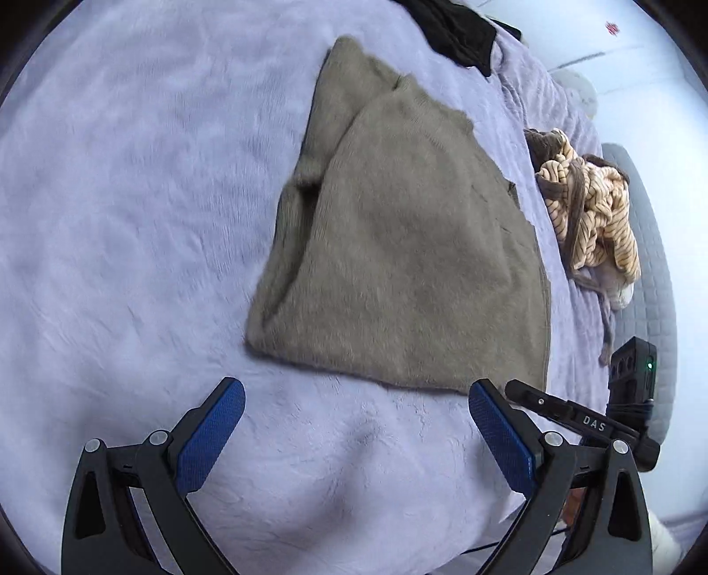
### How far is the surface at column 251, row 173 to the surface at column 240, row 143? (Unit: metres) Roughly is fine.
0.02

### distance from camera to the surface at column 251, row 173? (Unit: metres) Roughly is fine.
0.12

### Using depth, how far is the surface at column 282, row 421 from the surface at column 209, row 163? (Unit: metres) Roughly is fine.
0.13

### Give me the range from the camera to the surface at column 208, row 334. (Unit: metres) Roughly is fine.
0.10

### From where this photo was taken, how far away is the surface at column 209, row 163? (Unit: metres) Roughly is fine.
0.11

